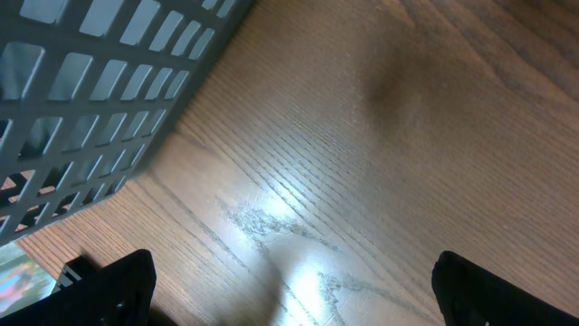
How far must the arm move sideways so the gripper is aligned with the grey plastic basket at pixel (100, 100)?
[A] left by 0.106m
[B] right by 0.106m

A

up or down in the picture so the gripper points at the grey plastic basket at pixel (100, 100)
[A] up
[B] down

A

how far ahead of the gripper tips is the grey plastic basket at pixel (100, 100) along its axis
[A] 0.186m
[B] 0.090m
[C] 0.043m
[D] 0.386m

B

